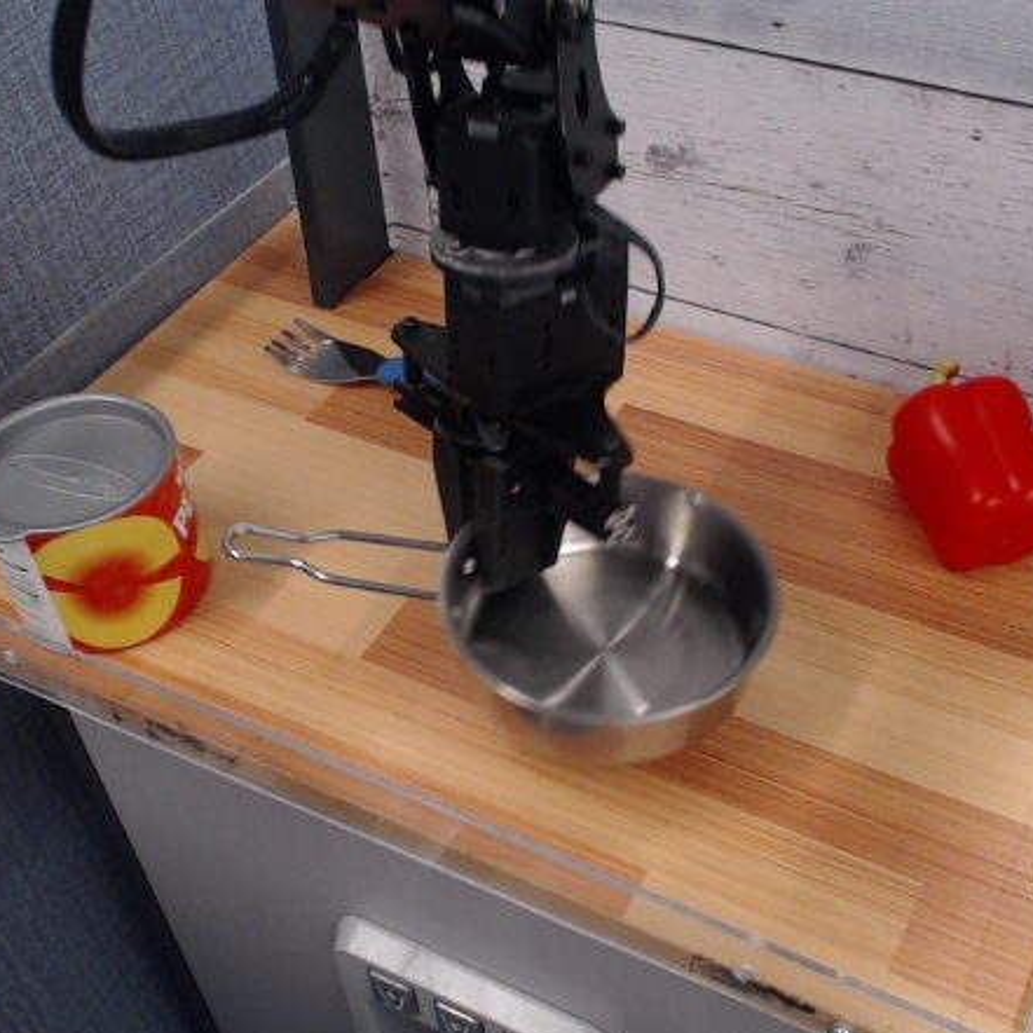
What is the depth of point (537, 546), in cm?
43.7
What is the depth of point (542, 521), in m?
0.433
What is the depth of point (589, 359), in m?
0.409
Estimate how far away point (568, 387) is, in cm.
40.8
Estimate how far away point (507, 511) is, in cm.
40.9
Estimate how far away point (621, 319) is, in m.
0.411
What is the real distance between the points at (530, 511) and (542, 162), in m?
0.101
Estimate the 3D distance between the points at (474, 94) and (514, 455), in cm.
9.8
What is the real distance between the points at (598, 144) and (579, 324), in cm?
5.0
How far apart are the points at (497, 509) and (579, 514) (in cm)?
2.8
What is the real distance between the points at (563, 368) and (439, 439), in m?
0.045
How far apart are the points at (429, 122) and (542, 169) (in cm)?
3.4
